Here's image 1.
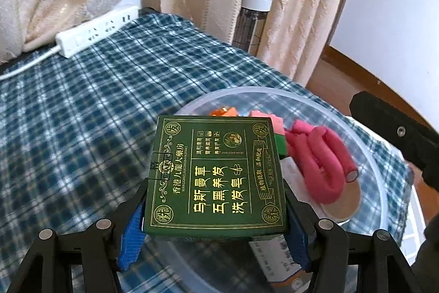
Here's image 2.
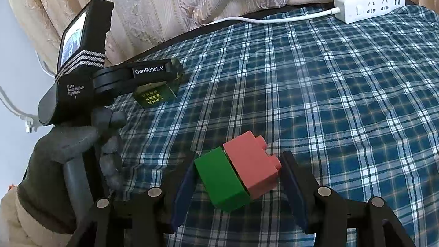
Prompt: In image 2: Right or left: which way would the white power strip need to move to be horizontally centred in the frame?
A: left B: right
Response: A

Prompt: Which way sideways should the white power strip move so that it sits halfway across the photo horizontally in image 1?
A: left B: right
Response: B

